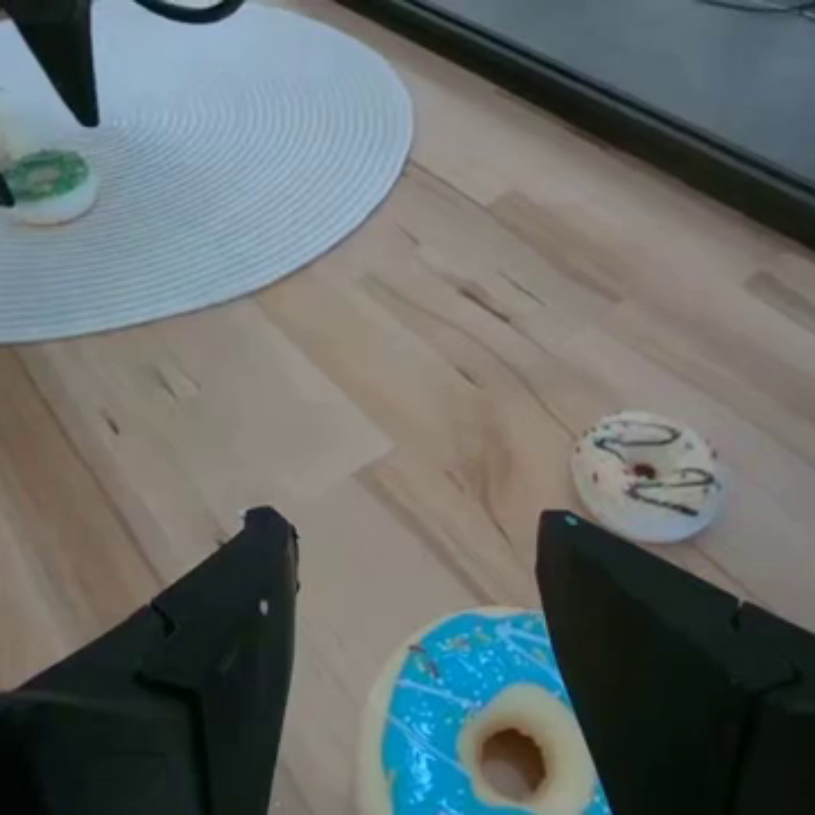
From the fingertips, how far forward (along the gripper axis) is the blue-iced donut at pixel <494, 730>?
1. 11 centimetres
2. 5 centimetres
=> 2
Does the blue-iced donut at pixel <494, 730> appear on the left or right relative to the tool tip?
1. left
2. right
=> 2
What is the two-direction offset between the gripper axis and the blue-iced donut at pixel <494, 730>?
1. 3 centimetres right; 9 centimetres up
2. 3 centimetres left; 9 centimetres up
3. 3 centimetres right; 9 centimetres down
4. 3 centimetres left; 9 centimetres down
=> 3
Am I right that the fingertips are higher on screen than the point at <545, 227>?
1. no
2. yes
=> 1
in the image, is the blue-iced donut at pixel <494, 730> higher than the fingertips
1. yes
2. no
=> 2
